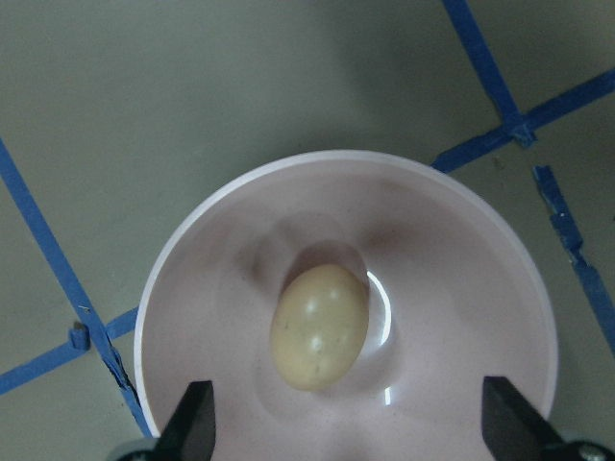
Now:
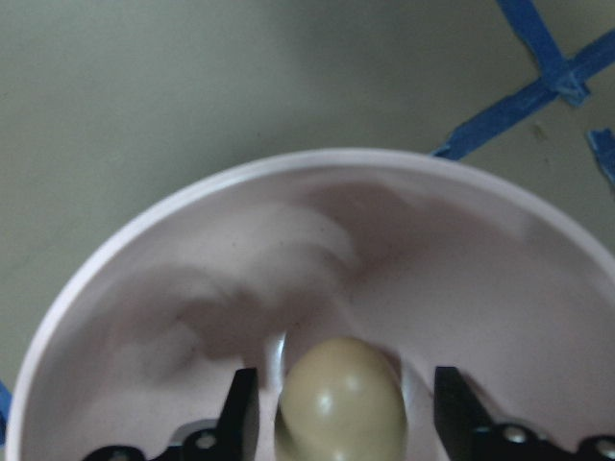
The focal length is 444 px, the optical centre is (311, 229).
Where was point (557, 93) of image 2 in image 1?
[513, 137]
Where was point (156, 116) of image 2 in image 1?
[229, 125]
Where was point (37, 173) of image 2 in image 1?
[140, 156]
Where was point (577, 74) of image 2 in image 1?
[528, 125]
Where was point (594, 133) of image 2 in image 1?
[537, 167]
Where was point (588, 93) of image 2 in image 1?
[535, 139]
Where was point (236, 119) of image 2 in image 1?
[285, 133]
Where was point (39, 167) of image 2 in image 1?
[142, 152]
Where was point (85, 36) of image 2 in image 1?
[186, 64]
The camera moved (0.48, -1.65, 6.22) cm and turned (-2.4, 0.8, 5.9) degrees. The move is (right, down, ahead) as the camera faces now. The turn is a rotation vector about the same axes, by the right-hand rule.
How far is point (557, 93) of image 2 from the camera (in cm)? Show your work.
In image 1: (513, 137)
Lens distortion: small
With the camera's turn undone = (513, 137) rotated by (2.4, -0.8, -5.9) degrees = (496, 98)
Disparity in x = 496 - 557 = -61 px
Pixels from centre = 496 - 311 = 185 px
Depth = (focal length × move right - pixels from centre × move ahead) / disparity = (444 × 0.48 - 185 × 6.22) / (-61) = (213.12 - 1150.7) / (-61) = -937.58 / (-61) = 15.4 cm
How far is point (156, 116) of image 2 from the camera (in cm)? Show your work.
In image 1: (229, 125)
Lens distortion: small
With the camera's turn undone = (229, 125) rotated by (2.4, -0.8, -5.9) degrees = (210, 114)
Disparity in x = 210 - 156 = 54 px
Pixels from centre = 210 - 311 = -101 px
Depth = (focal length × move right - pixels from centre × move ahead) / disparity = (444 × 0.48 - (-101) × 6.22) / 54 = (213.12 - (-628.22)) / 54 = 841.34 / 54 = 15.6 cm
